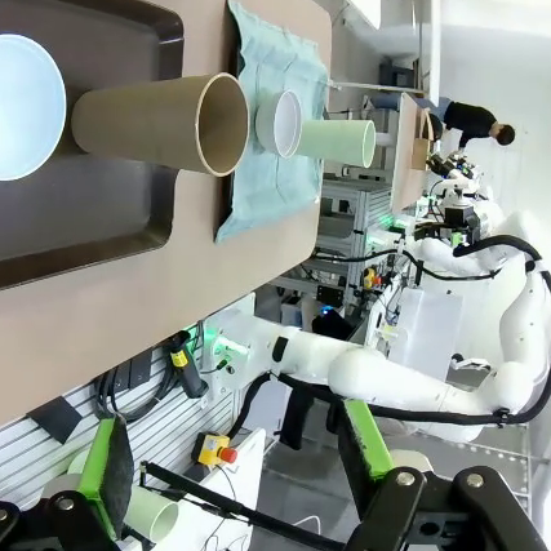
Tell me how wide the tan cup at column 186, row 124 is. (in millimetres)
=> The real-world width of the tan cup at column 186, row 124 is close to 71 mm.
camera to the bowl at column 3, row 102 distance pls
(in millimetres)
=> The range from the camera to the bowl at column 3, row 102 is 333 mm.
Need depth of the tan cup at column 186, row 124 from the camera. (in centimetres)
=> The tan cup at column 186, row 124 sits 35.4 cm from the camera.
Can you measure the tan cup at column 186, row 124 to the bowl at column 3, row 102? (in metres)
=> The vector from the tan cup at column 186, row 124 to the bowl at column 3, row 102 has a length of 0.149 m.
